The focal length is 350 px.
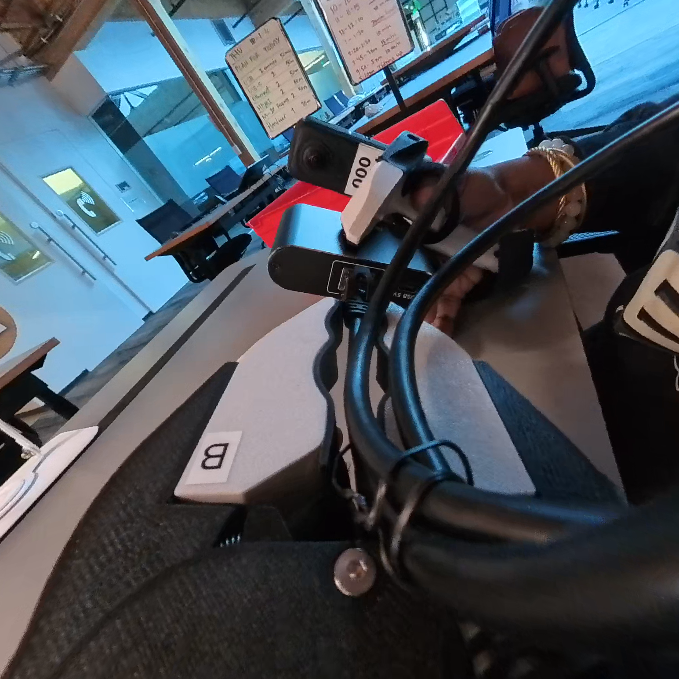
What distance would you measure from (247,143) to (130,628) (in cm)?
522.1

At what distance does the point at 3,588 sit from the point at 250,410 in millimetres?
420

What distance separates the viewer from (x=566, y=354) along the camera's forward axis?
0.634 feet

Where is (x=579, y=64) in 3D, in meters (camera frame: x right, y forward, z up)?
(1.111, 1.522, 1.272)

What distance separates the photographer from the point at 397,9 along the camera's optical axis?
1149 mm

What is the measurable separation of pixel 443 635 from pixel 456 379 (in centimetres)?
5.3

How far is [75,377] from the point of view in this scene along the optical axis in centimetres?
427.5

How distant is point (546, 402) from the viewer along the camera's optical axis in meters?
0.179

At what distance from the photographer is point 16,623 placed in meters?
0.287

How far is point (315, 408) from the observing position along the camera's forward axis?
0.267ft

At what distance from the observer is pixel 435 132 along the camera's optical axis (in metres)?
0.511

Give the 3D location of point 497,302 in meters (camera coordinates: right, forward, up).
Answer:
(0.119, 0.256, 0.029)

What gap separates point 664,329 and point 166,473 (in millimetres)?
196

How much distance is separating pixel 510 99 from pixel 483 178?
1.934 metres

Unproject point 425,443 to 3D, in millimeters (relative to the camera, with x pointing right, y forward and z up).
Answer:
(18, 71, -21)

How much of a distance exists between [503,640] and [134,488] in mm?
63

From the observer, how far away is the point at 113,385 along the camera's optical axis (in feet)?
2.157

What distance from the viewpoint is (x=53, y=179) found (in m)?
4.448
